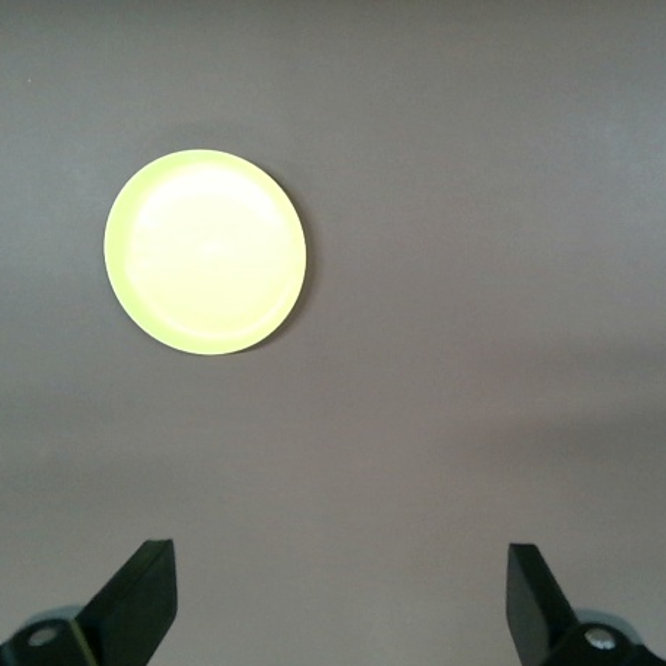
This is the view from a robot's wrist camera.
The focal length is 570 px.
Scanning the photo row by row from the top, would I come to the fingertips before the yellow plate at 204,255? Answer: No.
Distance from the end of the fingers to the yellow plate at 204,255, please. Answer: Close to 42.3 cm.
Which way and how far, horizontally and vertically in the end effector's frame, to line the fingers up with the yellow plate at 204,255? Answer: Shift 15.5 cm left and 10.7 cm up.
